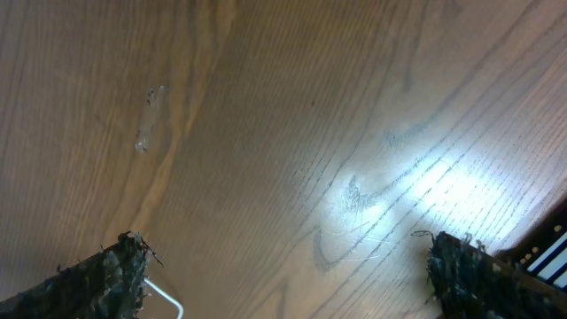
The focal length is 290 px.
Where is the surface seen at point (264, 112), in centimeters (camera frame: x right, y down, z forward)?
(-1.7, -4.7, 29.5)

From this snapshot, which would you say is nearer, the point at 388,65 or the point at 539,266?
the point at 388,65

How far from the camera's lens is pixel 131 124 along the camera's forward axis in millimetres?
314

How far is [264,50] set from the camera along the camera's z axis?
0.903ft

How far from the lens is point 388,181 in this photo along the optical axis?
1.007 ft

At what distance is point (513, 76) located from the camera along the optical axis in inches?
10.31

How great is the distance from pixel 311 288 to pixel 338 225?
9.8 cm

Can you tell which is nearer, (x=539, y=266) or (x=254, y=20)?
(x=254, y=20)

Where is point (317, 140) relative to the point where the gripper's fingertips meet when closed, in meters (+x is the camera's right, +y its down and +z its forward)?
(0.038, -0.053, 0.205)

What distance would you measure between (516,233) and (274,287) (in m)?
0.286

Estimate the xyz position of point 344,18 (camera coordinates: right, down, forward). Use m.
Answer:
(0.057, -0.127, 0.260)

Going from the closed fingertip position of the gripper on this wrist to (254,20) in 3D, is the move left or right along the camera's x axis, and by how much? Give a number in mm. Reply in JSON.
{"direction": "left", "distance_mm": 24}

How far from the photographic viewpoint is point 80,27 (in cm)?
28.5

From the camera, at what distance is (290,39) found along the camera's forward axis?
270 mm

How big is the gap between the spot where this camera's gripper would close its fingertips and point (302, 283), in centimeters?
29.7

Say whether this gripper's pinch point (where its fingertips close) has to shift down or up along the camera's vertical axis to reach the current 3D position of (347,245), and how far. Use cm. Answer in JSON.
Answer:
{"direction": "down", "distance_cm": 6.8}

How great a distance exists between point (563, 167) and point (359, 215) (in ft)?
0.675

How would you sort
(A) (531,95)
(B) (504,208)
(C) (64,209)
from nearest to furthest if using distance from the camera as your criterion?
(A) (531,95) → (B) (504,208) → (C) (64,209)

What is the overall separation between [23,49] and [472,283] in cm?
41.6

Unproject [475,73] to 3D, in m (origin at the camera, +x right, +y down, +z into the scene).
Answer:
(0.180, -0.079, 0.264)

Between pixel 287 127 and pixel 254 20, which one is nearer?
pixel 254 20

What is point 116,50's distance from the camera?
11.39 inches

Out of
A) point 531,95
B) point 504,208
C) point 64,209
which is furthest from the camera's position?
point 64,209

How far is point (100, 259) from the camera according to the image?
0.244ft

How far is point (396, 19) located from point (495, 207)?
0.223m

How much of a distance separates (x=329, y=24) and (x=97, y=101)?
0.839ft

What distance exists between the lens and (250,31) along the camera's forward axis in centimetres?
27.1
